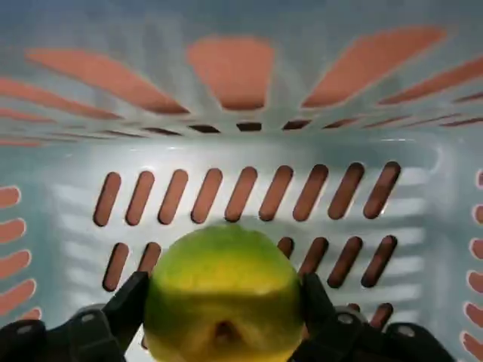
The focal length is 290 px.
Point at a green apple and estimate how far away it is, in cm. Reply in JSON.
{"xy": [223, 265], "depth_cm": 12.6}
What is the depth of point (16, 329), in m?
0.09
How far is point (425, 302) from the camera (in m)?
0.19
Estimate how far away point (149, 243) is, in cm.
19.4
